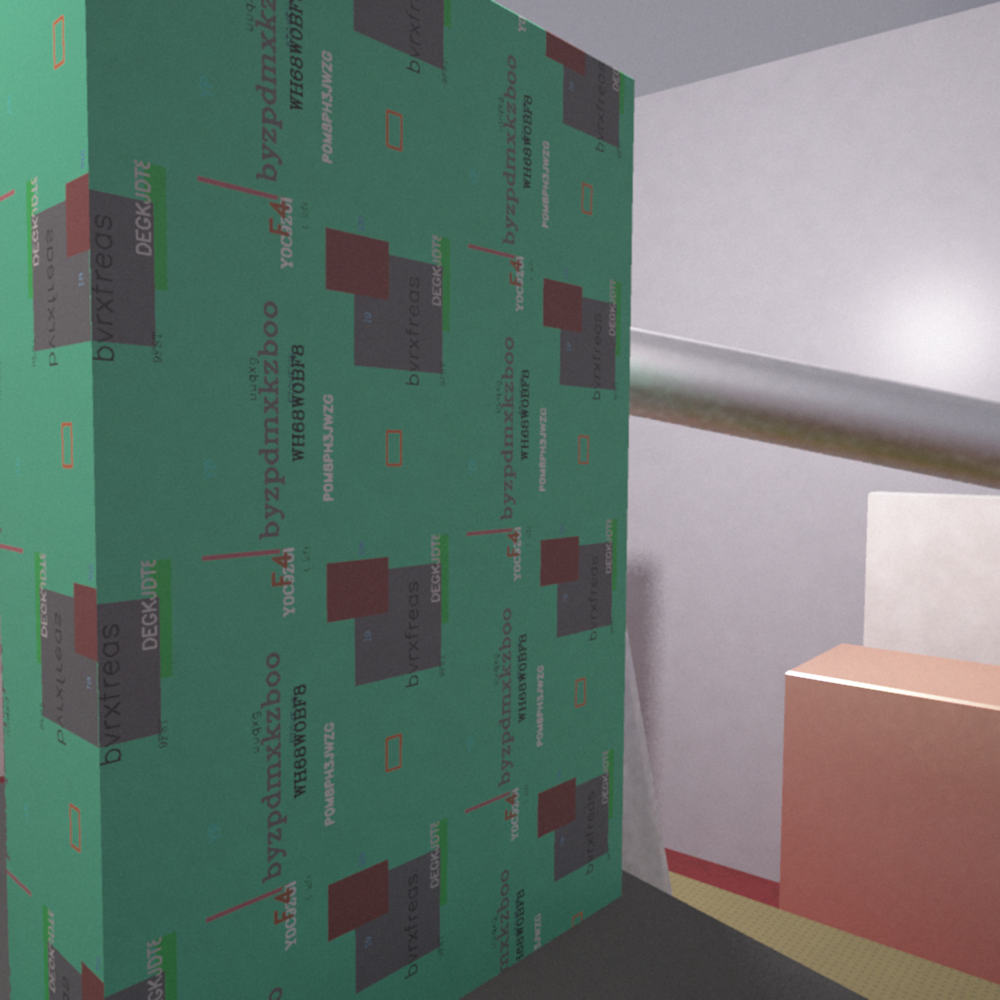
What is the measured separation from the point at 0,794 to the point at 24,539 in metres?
0.277

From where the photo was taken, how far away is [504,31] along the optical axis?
0.256 metres

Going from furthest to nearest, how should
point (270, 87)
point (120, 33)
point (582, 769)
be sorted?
point (582, 769) → point (270, 87) → point (120, 33)

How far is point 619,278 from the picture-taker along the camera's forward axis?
11.96 inches

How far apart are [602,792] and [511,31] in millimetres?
251

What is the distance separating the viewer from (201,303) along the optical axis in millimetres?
191

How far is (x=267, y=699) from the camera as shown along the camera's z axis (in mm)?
208

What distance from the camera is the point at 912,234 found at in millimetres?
2402

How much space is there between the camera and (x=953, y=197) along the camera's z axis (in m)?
2.338

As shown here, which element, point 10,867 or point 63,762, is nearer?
point 63,762

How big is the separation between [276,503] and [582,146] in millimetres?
162

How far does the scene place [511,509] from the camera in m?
0.268

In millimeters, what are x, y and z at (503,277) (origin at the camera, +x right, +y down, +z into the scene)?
(1, -67, 261)

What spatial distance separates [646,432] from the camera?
114.80 inches

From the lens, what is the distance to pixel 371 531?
228mm

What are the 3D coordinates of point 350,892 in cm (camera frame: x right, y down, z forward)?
(-3.9, 10.3, 22.9)

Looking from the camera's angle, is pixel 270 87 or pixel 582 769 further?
pixel 582 769

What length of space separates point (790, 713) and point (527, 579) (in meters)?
1.196

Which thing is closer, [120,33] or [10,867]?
[120,33]

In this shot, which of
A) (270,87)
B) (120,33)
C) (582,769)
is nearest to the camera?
(120,33)

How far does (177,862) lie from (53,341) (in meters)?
0.117

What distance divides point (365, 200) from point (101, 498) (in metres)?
0.100

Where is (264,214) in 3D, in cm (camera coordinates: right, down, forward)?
(-5.4, -6.6, 20.1)
